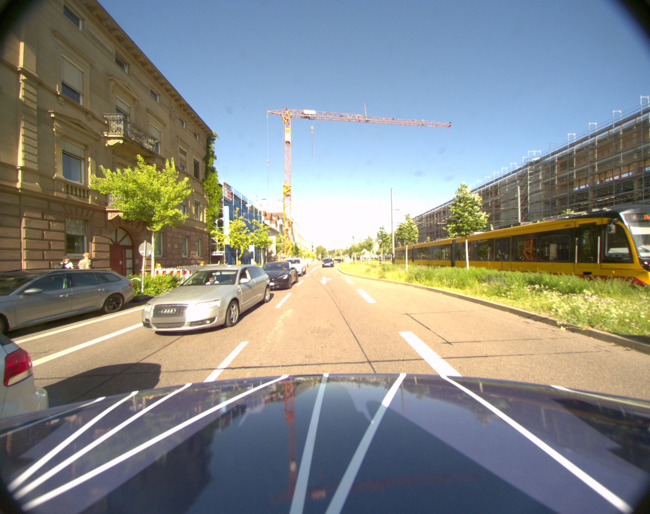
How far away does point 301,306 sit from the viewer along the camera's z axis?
7894mm

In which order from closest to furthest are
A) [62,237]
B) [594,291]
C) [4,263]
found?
1. [594,291]
2. [4,263]
3. [62,237]

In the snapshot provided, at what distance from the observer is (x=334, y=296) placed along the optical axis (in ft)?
32.1

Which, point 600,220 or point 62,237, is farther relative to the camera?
point 62,237

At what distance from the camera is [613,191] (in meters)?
33.0

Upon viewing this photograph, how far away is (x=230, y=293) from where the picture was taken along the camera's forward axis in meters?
5.78

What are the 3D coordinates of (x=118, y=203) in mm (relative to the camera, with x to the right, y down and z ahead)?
(-10315, -2772, 11318)

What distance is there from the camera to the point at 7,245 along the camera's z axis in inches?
343

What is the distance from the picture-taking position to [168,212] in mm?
10363

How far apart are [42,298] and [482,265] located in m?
21.7

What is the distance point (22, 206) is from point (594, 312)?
18444 mm

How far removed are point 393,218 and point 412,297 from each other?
66.1 ft

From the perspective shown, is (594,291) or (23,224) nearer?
(594,291)

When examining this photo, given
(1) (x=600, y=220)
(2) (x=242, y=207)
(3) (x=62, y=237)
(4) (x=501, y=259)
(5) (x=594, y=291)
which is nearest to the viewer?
(5) (x=594, y=291)

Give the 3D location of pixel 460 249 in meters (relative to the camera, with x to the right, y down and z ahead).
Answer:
(12.01, -0.89, 20.43)

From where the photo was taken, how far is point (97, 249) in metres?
12.1

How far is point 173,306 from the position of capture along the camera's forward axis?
15.3 ft

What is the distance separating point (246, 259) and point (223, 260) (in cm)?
356

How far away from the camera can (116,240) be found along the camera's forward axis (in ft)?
45.9

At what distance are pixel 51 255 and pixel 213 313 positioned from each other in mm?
11020

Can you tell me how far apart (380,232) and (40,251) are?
30406 millimetres

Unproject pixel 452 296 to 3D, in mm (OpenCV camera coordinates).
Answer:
(4614, 1343, 8333)

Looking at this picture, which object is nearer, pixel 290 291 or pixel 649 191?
pixel 290 291
